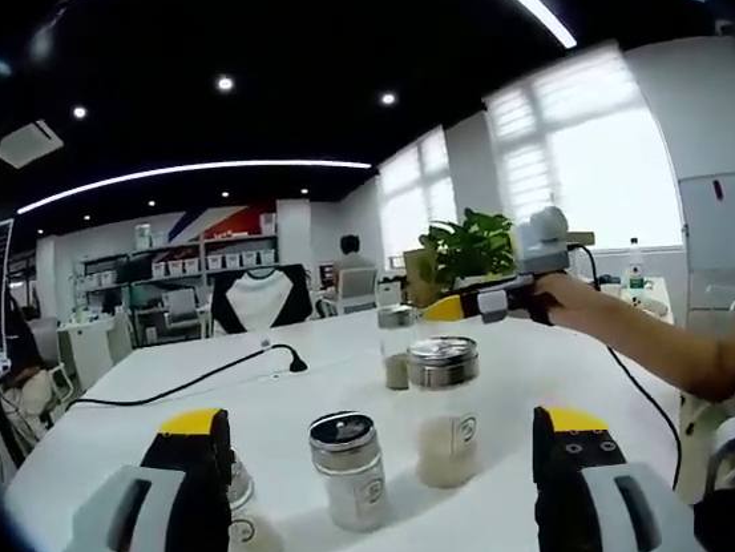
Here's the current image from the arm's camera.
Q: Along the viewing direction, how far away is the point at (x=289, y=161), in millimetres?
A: Somewhere near 3537 millimetres.
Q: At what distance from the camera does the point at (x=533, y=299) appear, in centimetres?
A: Roughly 27.7 centimetres.
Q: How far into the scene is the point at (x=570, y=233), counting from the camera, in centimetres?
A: It's roughly 138.9 centimetres from the lens.
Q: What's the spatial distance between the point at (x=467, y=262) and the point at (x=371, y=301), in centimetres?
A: About 195.7 centimetres, straight-line.
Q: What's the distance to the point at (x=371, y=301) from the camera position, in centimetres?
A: Roughly 279.3 centimetres from the viewpoint.
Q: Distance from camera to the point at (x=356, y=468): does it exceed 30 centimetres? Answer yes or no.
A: no
